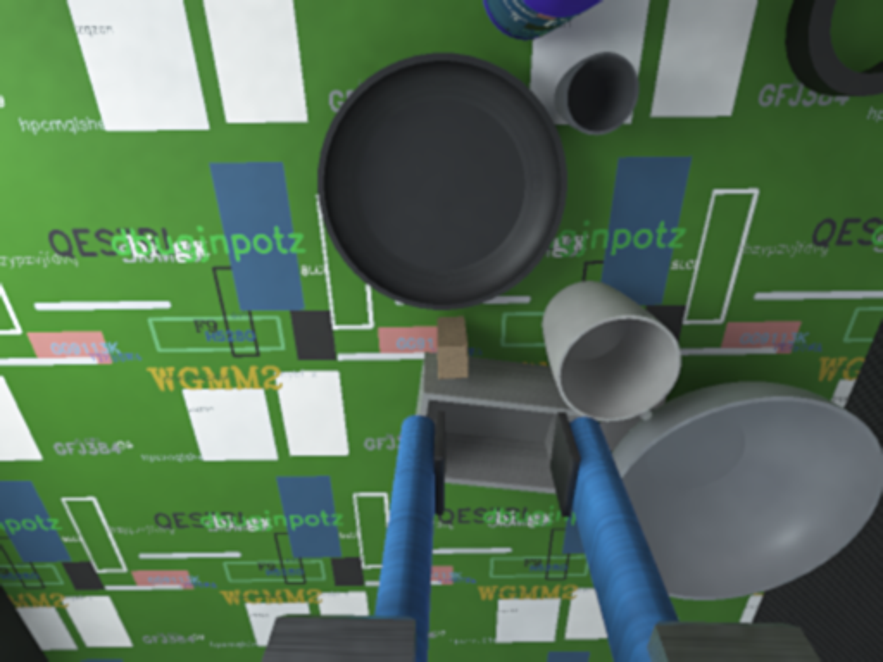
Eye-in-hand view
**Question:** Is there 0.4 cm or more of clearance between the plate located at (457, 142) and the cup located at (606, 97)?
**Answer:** yep

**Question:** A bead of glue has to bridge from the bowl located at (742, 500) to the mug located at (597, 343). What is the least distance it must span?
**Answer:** approximately 0.8 cm

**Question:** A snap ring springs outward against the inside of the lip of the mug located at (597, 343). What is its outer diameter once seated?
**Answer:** approximately 8.6 cm

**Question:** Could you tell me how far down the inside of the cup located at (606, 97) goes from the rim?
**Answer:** approximately 4.7 cm

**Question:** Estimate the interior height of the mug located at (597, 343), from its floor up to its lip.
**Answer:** approximately 8.2 cm

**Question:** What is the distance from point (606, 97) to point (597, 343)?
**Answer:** approximately 20.4 cm

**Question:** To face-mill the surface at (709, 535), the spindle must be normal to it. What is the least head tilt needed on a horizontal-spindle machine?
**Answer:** approximately 50 deg

